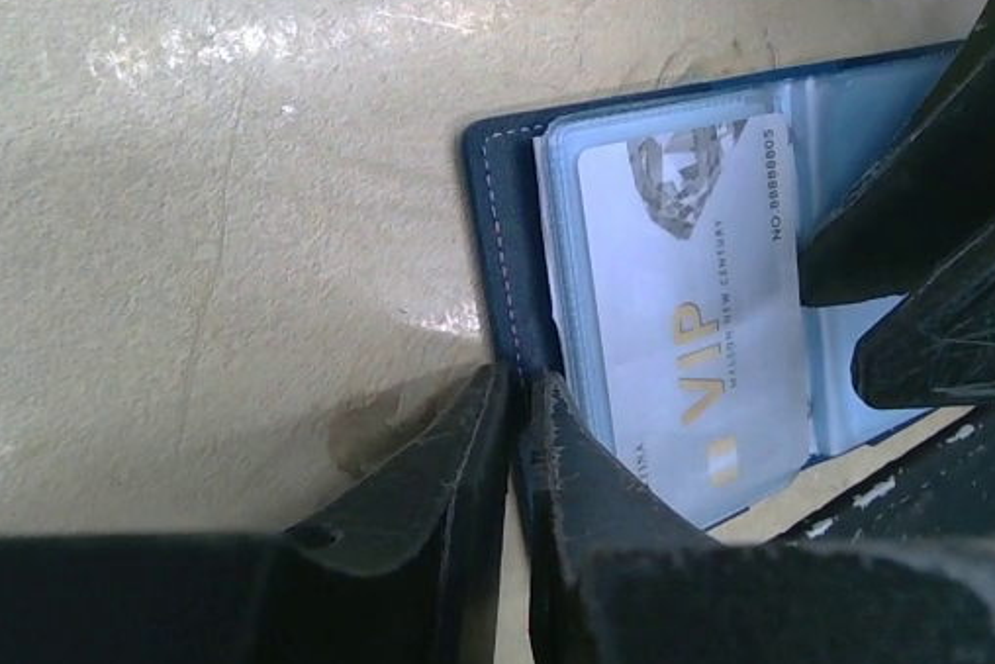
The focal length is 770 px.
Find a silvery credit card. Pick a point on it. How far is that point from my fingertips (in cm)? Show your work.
Where the fingertips would meet: at (518, 385), depth ~ 14.8 cm
Silvery credit card: at (668, 222), depth ~ 15.7 cm
Ahead = object depth - fingertip depth = 15.7 - 14.8 = 0.9 cm
Right of the fingertips ~ 3.0 cm
Down from the fingertips ~ -3.2 cm
Straight-line distance = sqrt(ahead**2 + right**2 + down**2) = sqrt(0.9**2 + 3.0**2 + (-3.2)**2) = 4.5 cm
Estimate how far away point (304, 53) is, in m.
0.13
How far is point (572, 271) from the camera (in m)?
0.15
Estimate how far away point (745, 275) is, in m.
0.17
